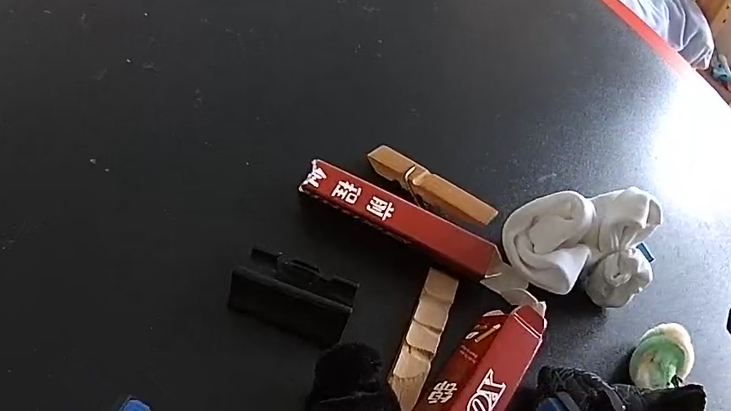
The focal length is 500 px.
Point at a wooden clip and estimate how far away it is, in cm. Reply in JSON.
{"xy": [394, 166], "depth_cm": 20.8}
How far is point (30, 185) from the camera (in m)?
0.18
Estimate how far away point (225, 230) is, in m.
0.18
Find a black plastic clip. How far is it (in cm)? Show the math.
Pixel: (286, 292)
Endpoints: (234, 271), (348, 318)
Size in the image = sqrt((348 - 234)^2 + (318 - 271)^2) = 123 px
True size: about 3.9 cm
Distance from the camera = focal length * true size / size in the image = 500 * 3.9 / 123 = 15.9 cm
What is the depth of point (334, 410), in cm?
13.8
